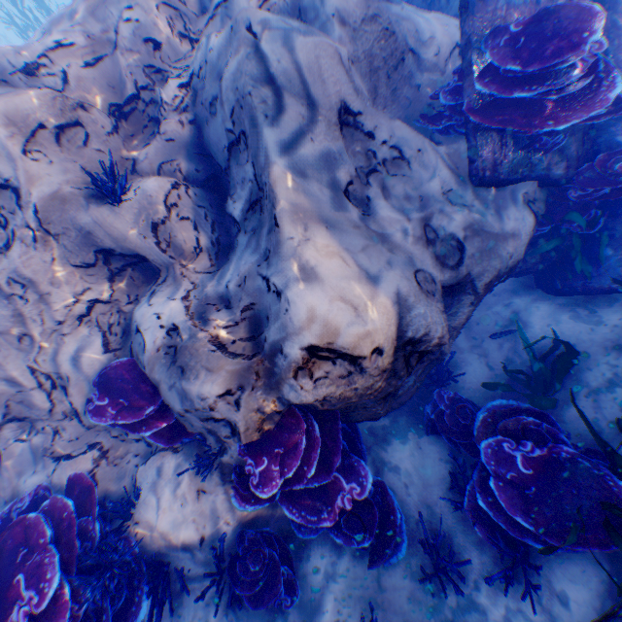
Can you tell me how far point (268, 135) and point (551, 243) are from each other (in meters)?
4.52

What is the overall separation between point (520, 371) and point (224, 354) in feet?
12.9

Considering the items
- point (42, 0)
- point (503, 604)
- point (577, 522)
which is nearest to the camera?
point (577, 522)

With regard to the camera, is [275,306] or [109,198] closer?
[275,306]

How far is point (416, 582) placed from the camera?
130 inches

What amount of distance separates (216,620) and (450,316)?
449 centimetres

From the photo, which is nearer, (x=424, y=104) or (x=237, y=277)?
(x=237, y=277)

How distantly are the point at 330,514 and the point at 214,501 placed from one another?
1377mm

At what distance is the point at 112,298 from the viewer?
4.31 meters

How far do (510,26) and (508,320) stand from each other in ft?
13.9

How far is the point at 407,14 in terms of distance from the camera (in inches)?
203

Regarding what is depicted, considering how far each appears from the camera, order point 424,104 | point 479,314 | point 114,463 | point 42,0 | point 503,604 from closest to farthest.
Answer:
point 503,604 → point 114,463 → point 424,104 → point 479,314 → point 42,0

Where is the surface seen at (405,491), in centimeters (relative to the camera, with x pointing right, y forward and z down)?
(121, 396, 230)

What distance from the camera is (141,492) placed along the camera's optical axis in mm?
3652

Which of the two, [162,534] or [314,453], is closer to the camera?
[314,453]

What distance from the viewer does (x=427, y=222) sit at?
13.0ft

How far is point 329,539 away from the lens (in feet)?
12.1

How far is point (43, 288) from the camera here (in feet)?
12.8

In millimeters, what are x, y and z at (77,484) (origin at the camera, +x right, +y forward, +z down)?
(-2903, 3863, 2155)

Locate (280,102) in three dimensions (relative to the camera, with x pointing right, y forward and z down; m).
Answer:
(-0.31, 3.12, -2.09)

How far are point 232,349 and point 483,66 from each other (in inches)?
197

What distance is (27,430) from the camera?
4.14 m

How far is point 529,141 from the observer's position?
4.47 metres
